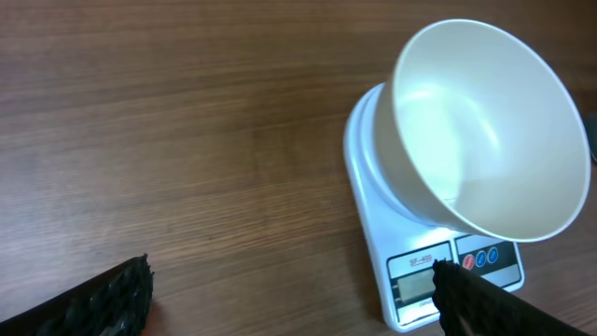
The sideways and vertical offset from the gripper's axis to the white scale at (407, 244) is 4 in to the right and 4 in down.
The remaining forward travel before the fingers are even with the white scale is 5 in.
